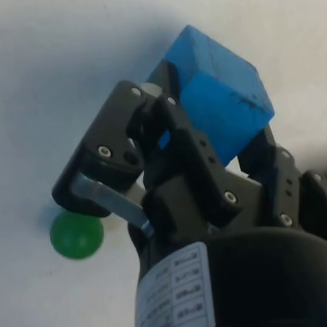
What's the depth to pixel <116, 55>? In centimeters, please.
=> 30
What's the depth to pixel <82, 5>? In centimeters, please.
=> 28
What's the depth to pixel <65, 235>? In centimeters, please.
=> 36
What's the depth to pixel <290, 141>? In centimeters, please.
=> 37
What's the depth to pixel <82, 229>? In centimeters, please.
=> 36
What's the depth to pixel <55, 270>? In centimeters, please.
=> 44
